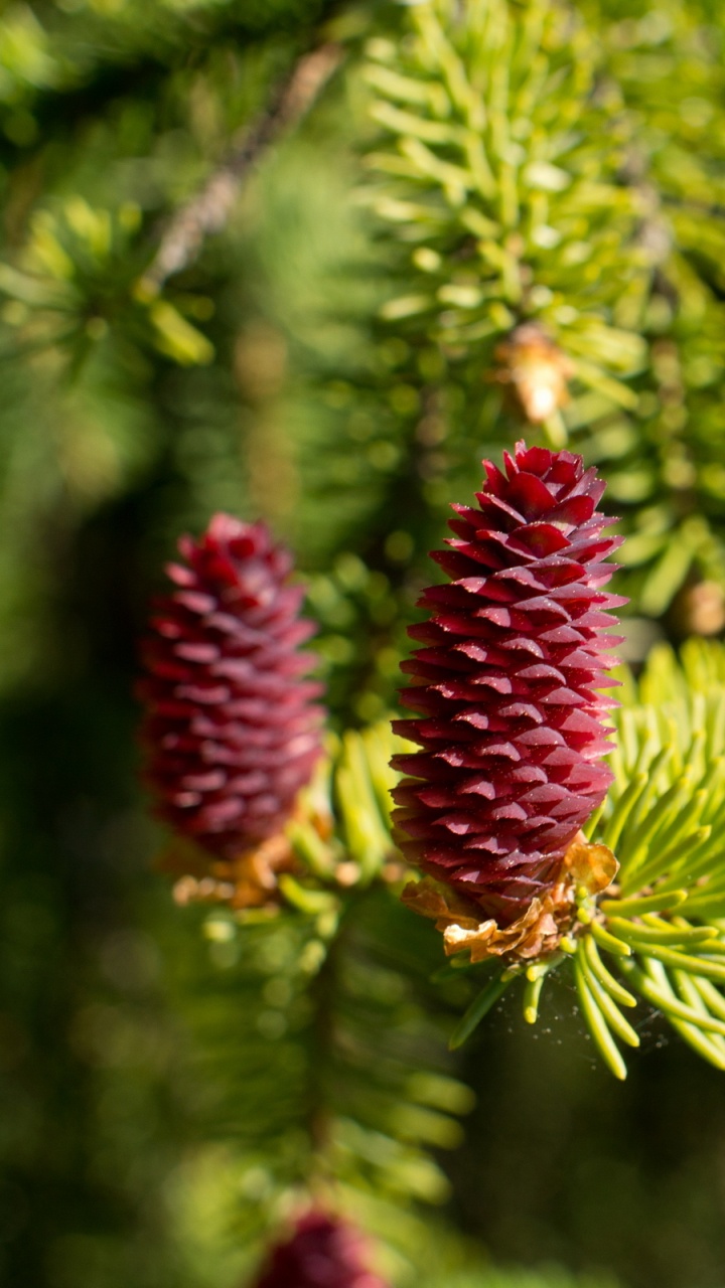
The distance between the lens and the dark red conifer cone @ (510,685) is 14.3 centimeters.
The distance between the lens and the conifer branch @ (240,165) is 20.6 centimeters.
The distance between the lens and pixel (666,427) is 20.7 centimeters.
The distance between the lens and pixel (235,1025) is 22.6 centimeters.
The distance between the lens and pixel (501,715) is 14.3 centimeters.
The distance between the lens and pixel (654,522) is 20.8 centimeters.
